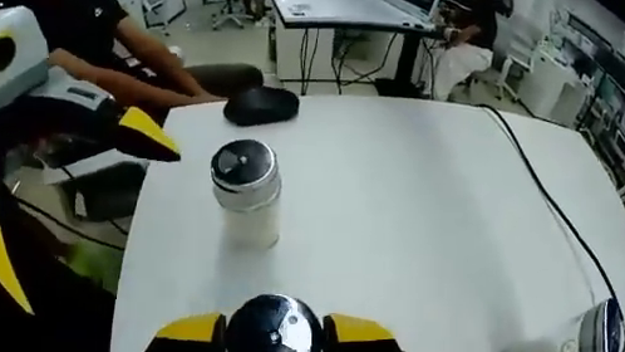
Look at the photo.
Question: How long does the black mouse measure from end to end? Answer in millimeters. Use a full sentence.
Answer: The span of the black mouse along its longest direction is 102 millimetres.

